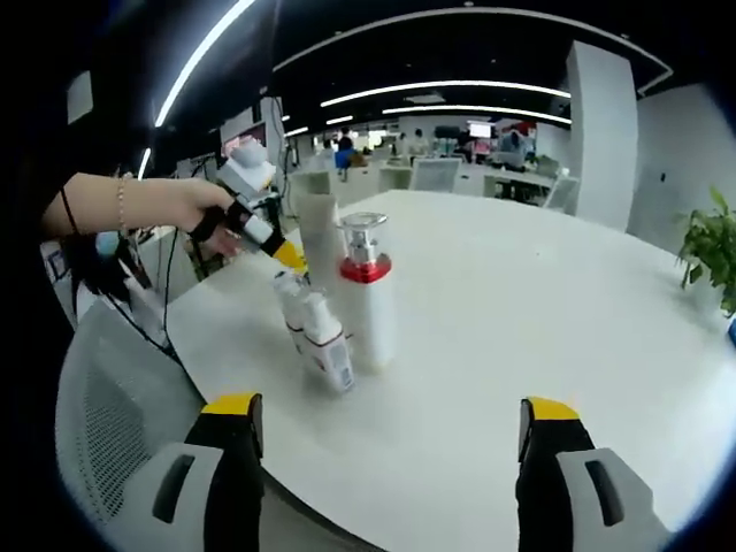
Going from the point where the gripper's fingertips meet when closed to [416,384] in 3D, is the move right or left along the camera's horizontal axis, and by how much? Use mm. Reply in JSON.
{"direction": "right", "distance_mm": 25}

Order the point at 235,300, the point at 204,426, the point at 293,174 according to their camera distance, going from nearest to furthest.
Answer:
the point at 204,426
the point at 235,300
the point at 293,174

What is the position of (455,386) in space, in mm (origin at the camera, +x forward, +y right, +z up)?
(237, 78, -107)

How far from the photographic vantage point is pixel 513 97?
367.0cm

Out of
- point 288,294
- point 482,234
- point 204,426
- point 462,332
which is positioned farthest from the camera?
point 482,234

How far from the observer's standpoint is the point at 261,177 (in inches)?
10.36

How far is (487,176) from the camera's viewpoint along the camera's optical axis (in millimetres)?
2088

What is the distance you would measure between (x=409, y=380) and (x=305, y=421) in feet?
0.396

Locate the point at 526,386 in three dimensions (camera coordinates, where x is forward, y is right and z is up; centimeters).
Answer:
(22.1, 15.9, -11.2)

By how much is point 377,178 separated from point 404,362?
8.662 ft

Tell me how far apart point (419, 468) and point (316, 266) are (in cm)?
21.3

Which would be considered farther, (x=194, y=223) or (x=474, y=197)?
(x=474, y=197)

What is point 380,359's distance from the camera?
25.2 cm

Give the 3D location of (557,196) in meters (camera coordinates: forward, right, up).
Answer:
(1.391, 1.307, 0.683)

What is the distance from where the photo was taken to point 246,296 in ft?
1.382

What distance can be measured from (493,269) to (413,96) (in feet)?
18.979

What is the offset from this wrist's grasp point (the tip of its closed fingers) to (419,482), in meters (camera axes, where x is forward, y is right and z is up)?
(0.026, 0.019, -0.108)

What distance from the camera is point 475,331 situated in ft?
1.002

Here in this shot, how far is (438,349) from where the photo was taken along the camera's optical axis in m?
0.287

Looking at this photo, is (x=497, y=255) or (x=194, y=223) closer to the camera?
(x=194, y=223)

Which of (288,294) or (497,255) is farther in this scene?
(497,255)

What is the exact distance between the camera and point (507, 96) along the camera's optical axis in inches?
146.01

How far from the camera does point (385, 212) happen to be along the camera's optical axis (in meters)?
0.831

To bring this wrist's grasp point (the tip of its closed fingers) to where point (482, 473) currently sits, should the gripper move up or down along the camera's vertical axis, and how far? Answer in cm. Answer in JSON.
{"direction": "down", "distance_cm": 10.6}

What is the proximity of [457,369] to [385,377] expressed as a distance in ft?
0.267

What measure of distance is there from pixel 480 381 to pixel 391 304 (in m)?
0.132

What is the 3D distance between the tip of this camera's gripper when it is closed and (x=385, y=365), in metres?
0.142
